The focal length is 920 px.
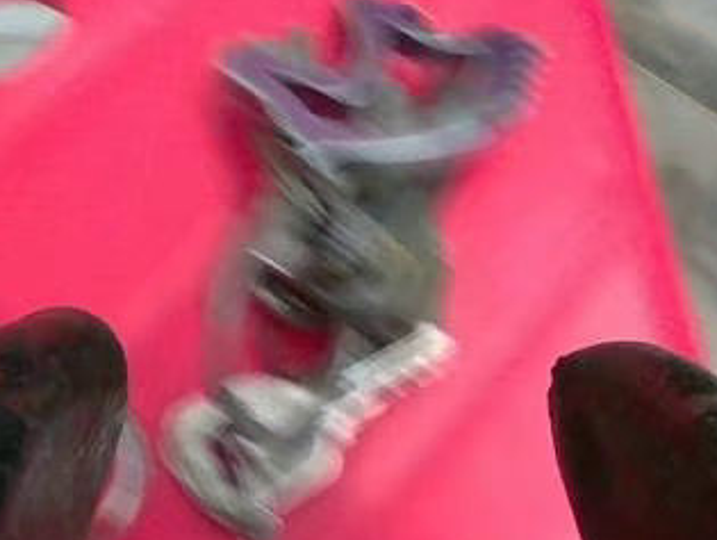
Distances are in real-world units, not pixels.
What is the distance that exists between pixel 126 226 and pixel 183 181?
13mm

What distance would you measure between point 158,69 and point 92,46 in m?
0.014

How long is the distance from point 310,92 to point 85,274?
2.04 inches

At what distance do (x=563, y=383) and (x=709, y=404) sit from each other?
2.4 centimetres

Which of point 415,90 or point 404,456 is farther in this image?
point 415,90

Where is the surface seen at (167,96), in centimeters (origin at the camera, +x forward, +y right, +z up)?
(16.9, -3.5, 3.1)

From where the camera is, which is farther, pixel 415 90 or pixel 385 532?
pixel 415 90

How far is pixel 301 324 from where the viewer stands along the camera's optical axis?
151 millimetres

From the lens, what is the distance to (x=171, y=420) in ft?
0.446

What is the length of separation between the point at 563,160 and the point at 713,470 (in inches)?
4.16

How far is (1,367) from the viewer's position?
7.6 cm

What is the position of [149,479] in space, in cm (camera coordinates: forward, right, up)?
(13.2, -3.1, -3.1)

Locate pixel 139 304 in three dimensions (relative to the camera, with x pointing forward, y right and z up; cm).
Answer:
(14.7, -3.6, -0.6)

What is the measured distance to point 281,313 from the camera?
151 mm

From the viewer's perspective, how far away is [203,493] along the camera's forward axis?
0.427ft

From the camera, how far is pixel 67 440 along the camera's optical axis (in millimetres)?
76

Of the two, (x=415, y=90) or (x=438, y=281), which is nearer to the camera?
(x=438, y=281)

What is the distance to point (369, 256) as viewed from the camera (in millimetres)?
145

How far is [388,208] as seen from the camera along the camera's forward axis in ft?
0.505

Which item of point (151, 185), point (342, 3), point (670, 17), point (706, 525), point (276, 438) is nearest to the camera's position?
point (706, 525)

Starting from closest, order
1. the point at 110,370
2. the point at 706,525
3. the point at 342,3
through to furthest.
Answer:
the point at 706,525, the point at 110,370, the point at 342,3

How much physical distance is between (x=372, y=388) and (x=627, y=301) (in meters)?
0.049

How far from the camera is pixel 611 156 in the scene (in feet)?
0.565
